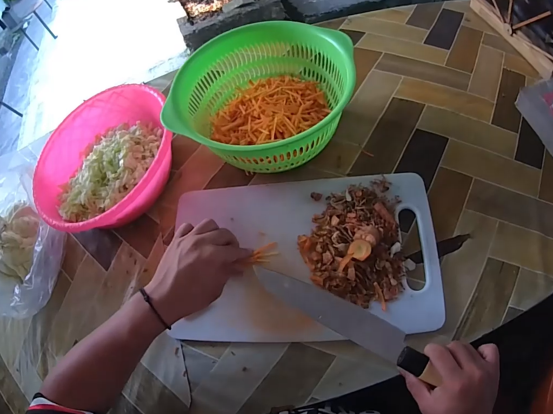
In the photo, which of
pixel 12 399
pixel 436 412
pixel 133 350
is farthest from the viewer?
pixel 12 399

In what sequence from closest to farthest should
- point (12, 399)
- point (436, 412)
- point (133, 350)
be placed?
point (436, 412), point (133, 350), point (12, 399)

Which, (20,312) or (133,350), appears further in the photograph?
(20,312)

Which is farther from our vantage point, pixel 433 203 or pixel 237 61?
pixel 237 61

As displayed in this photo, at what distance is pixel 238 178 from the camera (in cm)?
46.3

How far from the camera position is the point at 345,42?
1.221 feet

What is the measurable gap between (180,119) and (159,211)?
5.98 inches

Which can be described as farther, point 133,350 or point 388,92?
point 388,92

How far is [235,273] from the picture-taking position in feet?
1.253

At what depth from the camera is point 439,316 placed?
0.332 metres

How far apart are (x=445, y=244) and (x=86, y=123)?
57.9cm

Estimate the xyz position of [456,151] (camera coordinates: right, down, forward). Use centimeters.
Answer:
(26.2, -7.9, 42.8)

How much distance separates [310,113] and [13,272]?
0.518 meters

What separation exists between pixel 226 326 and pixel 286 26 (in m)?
0.393

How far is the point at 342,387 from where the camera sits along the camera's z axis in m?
0.325

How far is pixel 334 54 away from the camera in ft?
1.259

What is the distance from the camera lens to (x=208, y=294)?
33.7 centimetres

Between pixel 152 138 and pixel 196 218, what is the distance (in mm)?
149

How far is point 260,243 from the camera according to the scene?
1.334ft

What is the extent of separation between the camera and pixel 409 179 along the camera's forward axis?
1.340 ft

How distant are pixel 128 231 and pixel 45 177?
17.4cm

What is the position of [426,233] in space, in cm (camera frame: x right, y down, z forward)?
(18.4, 3.2, 37.7)

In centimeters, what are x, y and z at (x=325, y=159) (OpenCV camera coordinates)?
(6.8, -6.6, 45.4)
